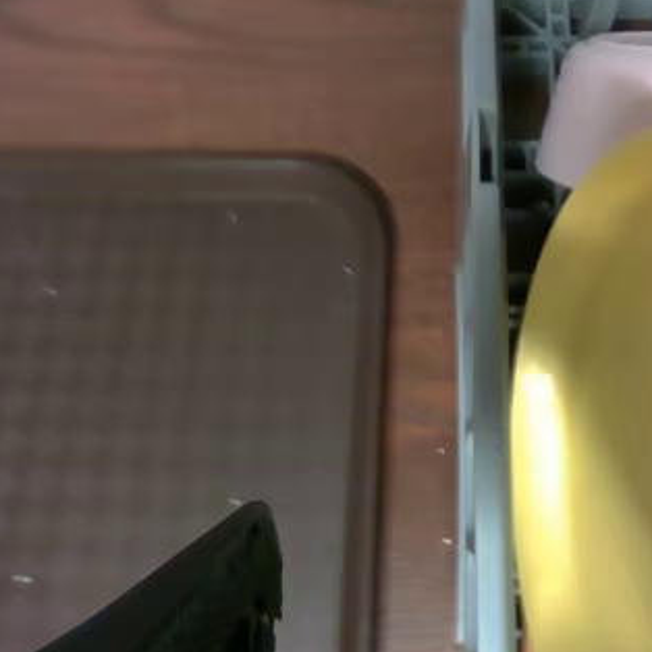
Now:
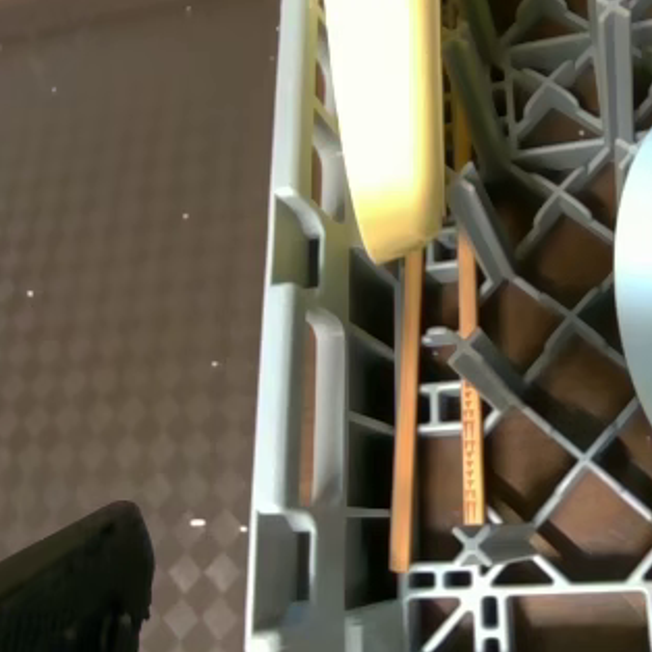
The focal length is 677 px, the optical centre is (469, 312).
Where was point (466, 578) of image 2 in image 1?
out of view
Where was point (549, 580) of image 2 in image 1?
out of view
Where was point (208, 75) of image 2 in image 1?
[259, 315]
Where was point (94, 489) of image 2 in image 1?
out of view
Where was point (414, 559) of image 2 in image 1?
out of view
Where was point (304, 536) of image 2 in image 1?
out of view
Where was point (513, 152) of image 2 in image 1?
hidden
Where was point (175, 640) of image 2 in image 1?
out of view
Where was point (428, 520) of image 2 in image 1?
out of view
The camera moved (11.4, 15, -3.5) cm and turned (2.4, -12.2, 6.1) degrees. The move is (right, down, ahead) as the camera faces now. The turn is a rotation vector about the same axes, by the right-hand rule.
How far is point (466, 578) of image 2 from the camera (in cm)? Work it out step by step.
Same point in image 1: out of view, so can't triangulate
Depth by eye ≈ 24.6 cm
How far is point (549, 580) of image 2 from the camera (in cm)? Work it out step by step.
Same point in image 1: out of view, so can't triangulate
Depth by eye ≈ 24.3 cm
